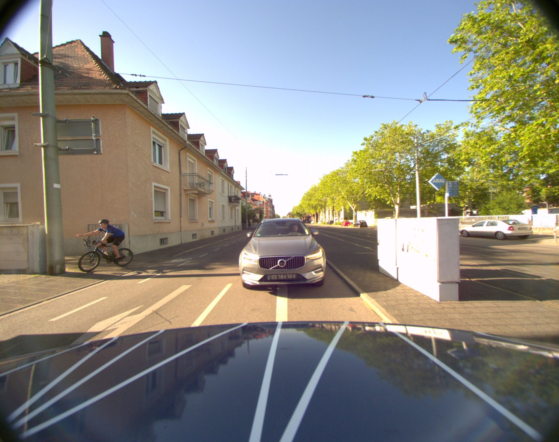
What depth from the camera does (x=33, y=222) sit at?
30.5 ft

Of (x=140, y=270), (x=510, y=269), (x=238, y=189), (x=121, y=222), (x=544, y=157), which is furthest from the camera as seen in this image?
(x=238, y=189)

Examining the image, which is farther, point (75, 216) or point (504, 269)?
point (75, 216)

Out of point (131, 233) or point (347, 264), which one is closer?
point (347, 264)

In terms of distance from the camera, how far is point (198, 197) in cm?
1685

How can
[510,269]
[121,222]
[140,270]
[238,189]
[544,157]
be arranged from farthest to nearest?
[238,189] → [544,157] → [121,222] → [140,270] → [510,269]

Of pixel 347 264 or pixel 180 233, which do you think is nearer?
pixel 347 264

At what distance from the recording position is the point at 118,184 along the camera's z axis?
921 cm

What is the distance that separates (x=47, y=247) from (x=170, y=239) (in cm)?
697

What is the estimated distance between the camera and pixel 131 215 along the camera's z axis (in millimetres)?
9447

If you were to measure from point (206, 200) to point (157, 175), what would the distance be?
24.4 feet

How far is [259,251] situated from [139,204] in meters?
8.97

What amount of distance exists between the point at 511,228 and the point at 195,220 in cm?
2310

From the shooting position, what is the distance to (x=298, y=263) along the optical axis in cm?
383

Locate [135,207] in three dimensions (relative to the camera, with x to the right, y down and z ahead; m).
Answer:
(-7.22, -0.77, 9.74)

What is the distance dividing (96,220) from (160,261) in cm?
362

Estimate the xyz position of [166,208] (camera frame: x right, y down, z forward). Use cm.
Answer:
(-728, -92, 1249)

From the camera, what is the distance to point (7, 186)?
9232 mm

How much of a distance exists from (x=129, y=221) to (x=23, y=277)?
3.95 m

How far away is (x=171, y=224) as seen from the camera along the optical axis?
12830 mm

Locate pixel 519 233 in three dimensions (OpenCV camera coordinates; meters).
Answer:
(16.05, 0.70, 13.16)

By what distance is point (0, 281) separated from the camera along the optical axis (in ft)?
18.6

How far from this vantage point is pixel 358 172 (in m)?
26.8
